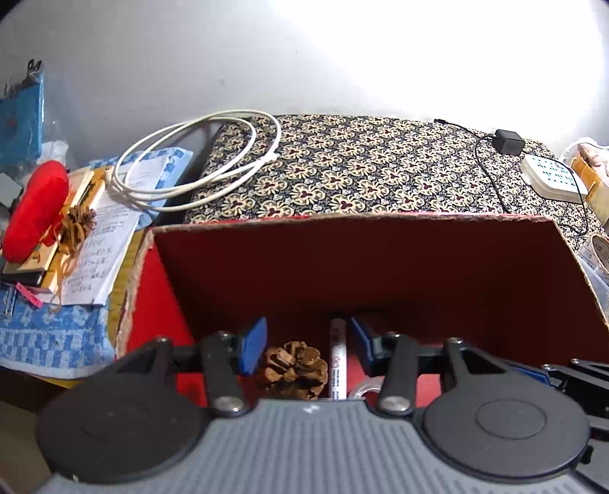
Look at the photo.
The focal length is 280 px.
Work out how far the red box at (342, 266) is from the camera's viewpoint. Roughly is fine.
~190 millimetres
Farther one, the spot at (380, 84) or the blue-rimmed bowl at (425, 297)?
I can't find the blue-rimmed bowl in this picture.
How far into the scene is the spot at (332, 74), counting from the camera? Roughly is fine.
~443 millimetres
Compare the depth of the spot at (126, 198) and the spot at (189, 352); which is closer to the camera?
the spot at (189, 352)
